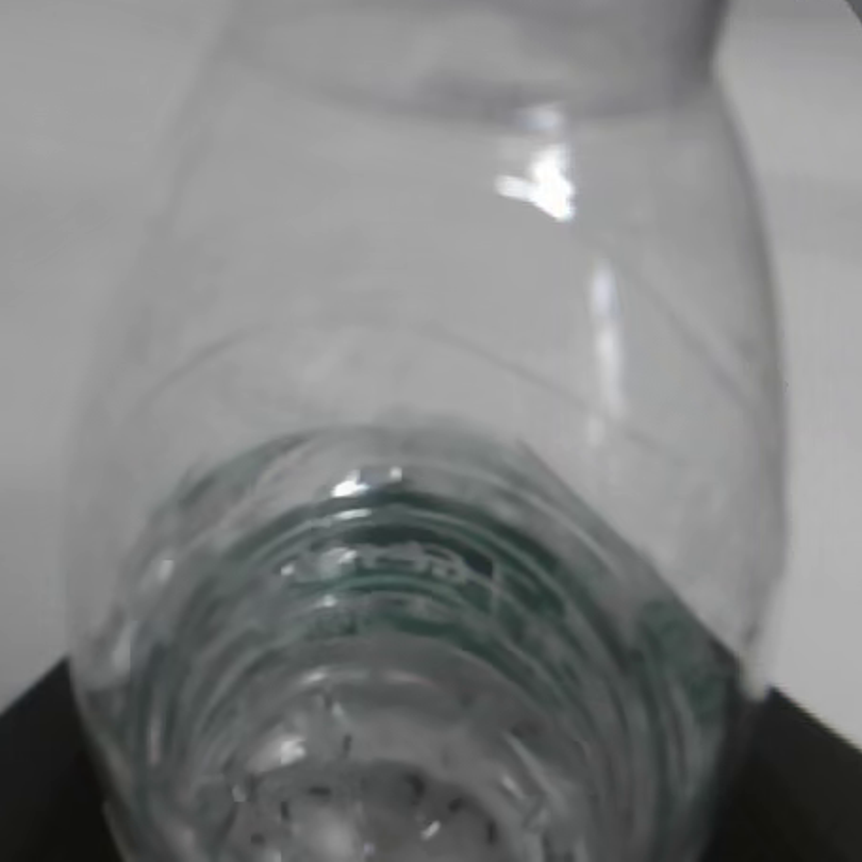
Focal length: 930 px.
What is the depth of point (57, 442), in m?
0.24
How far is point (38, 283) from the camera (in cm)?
28.6
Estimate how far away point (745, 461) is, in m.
0.25
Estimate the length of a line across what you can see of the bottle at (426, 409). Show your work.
True size ≈ 19.7 cm
Opposite edges: (85, 409), (779, 409)
Apparent size = 779 - 85 = 694 px
